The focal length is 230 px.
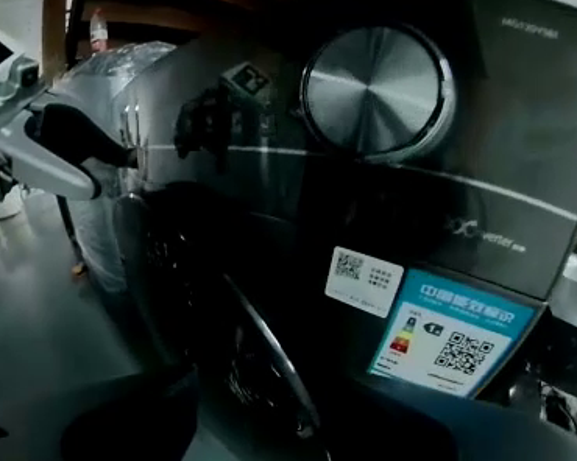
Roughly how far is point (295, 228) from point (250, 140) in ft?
0.214

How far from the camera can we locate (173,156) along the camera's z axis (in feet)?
0.696

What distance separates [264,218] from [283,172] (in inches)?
1.42

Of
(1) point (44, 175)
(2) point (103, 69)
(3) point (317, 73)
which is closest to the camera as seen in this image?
(3) point (317, 73)

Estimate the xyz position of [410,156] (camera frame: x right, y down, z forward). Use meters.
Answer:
(0.052, -0.031, 0.094)

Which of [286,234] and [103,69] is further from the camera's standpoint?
[103,69]

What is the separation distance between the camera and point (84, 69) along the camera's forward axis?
498 millimetres

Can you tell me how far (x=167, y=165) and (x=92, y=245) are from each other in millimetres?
835

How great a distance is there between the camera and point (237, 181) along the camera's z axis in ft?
0.550

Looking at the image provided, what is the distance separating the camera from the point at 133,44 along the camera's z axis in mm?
557

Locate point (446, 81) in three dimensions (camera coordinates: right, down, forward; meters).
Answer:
(0.064, -0.059, 0.079)

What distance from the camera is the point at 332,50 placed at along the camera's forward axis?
0.317ft

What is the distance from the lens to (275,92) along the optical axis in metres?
0.130

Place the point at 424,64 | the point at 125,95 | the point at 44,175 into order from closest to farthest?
the point at 424,64 < the point at 44,175 < the point at 125,95

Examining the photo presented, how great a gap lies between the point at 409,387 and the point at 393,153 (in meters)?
0.141

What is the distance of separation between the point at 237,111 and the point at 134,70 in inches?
29.18

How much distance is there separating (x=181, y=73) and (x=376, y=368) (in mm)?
278

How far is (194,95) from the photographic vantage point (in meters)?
0.173

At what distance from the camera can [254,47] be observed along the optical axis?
0.422 feet

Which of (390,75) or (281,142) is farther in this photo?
(281,142)

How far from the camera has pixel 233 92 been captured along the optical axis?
14.8cm

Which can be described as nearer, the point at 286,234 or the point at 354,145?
the point at 354,145

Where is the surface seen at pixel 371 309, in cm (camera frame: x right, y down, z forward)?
(5.0, 4.5, 13.2)
